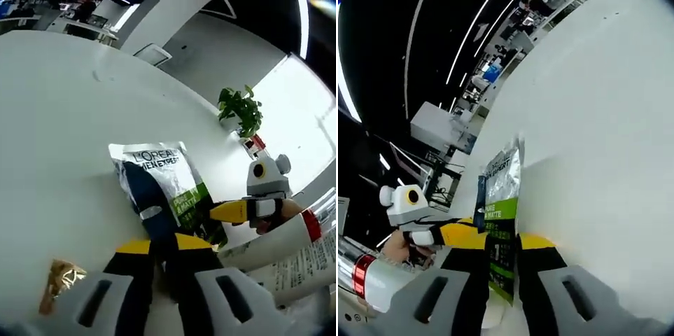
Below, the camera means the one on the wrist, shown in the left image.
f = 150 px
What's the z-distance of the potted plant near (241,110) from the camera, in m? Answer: 0.765 m
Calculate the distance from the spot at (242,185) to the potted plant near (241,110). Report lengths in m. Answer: 0.577 m
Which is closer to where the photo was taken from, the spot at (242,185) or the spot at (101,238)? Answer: The spot at (101,238)
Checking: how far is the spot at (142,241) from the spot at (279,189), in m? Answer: 0.214 m
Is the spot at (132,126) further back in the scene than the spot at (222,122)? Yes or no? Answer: No
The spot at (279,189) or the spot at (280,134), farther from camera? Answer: The spot at (280,134)
